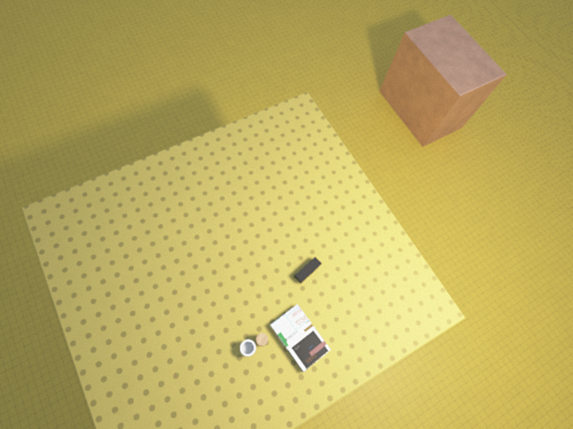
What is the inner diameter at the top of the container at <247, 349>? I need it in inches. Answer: 1 in
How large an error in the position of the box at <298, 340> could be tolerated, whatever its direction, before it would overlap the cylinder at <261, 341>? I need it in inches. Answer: 1 in
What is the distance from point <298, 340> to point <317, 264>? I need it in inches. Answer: 8 in
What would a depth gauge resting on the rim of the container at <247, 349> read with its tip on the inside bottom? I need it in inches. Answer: 1 in
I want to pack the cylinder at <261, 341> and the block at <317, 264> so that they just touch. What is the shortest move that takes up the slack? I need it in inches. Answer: 6 in
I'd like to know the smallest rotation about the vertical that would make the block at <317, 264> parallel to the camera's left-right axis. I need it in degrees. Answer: 43°
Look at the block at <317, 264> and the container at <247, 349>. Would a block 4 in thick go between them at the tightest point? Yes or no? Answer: Yes
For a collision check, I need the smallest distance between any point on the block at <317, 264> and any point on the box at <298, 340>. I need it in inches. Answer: 2 in
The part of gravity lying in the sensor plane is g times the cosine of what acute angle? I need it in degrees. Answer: 67°
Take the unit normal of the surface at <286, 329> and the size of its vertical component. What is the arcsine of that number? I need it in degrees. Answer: 90°
